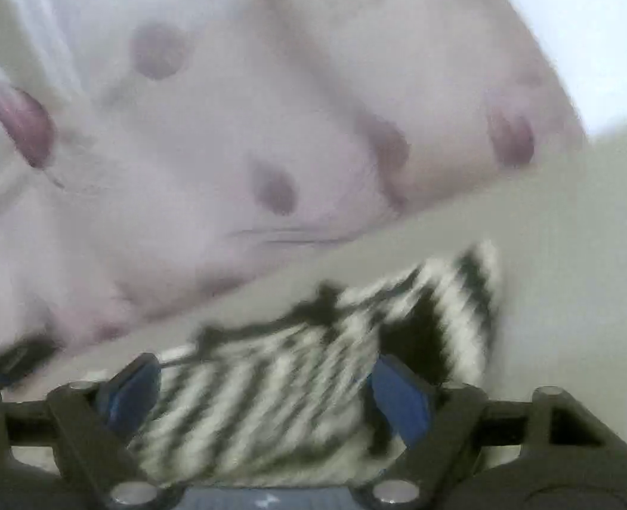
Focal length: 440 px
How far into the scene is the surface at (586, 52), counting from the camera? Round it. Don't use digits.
forty-one centimetres
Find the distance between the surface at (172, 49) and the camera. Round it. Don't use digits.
forty-six centimetres
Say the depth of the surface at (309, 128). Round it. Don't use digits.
fifty-one centimetres
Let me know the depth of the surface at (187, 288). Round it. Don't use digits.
sixty-two centimetres
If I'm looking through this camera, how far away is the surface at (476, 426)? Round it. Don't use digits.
eight centimetres
